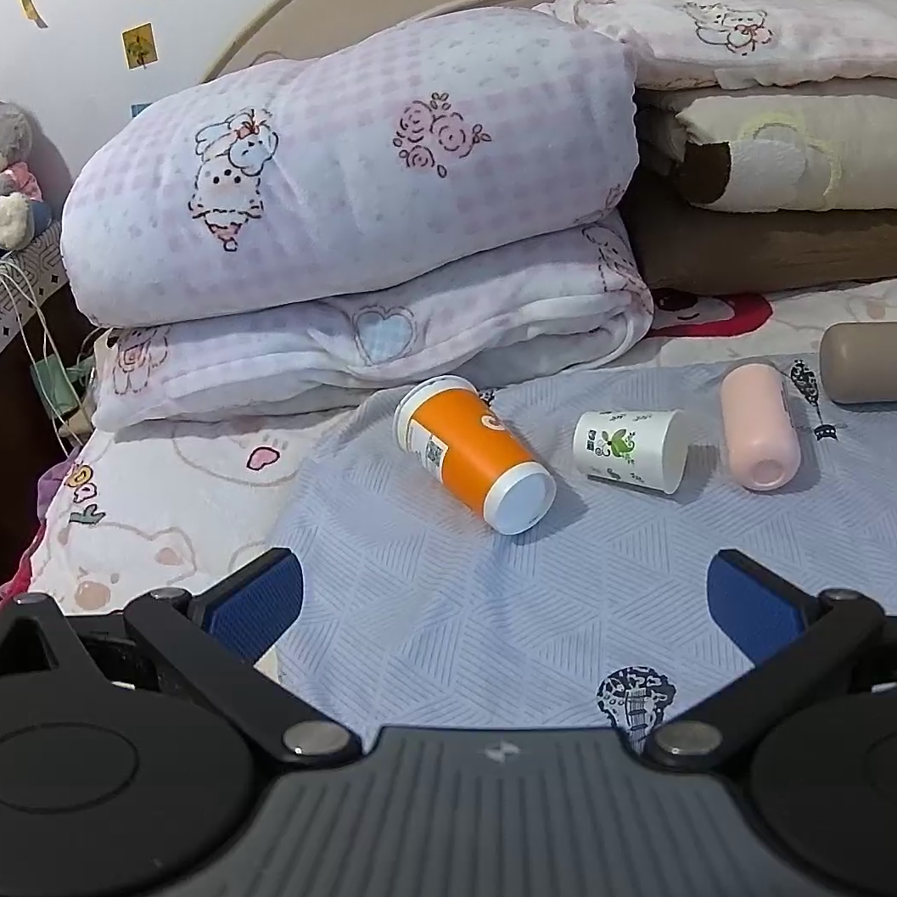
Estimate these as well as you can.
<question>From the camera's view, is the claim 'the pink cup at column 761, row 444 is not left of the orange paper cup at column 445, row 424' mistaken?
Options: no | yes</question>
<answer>no</answer>
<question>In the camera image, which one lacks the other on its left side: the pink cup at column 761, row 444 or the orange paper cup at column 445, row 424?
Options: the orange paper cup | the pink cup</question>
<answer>the orange paper cup</answer>
